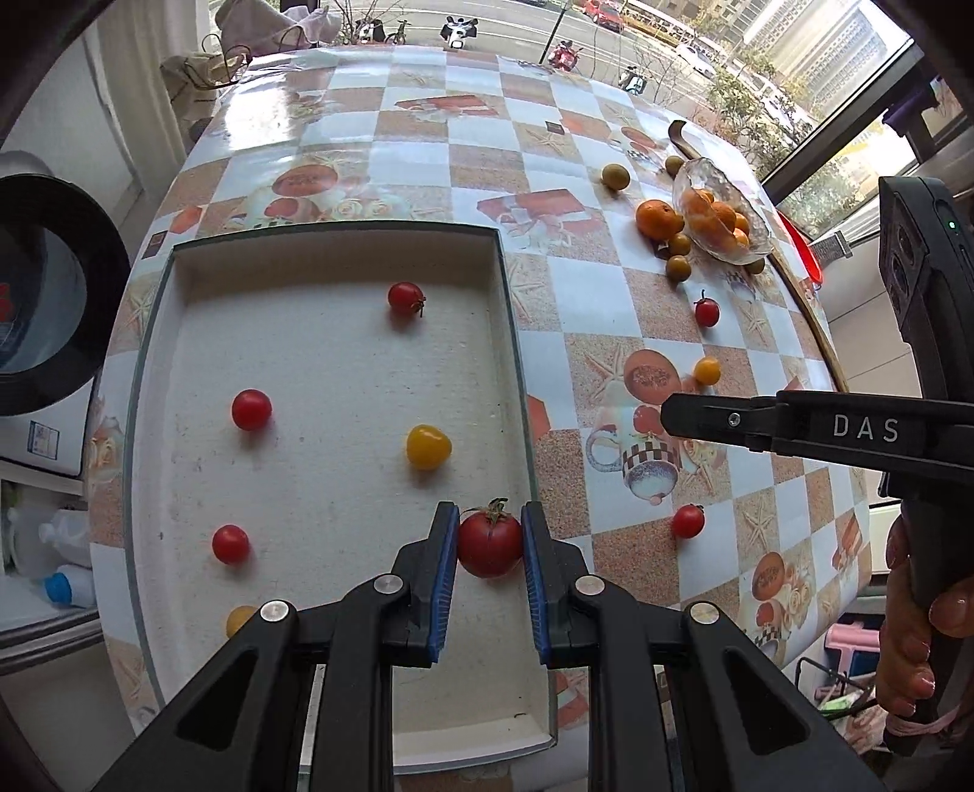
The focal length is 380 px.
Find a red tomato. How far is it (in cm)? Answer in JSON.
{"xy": [490, 544], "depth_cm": 10.3}
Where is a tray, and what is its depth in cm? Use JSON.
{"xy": [508, 344], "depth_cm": 19.3}
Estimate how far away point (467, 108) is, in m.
0.29
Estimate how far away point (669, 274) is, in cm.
27.5
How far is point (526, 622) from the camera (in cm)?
18.1
